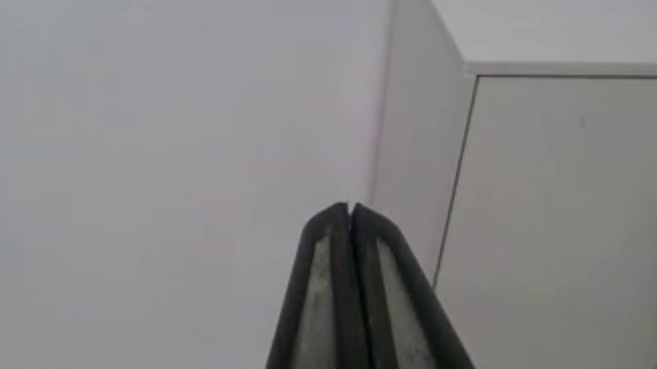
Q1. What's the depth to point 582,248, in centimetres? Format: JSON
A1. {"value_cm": 48.2}

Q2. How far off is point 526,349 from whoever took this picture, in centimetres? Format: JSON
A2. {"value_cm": 54.3}

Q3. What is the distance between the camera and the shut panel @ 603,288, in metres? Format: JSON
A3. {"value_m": 0.510}

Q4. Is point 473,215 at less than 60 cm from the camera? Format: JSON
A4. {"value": true}

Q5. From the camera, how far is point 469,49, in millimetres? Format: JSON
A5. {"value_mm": 399}

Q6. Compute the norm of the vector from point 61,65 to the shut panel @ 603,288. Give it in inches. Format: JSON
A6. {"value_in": 20.2}

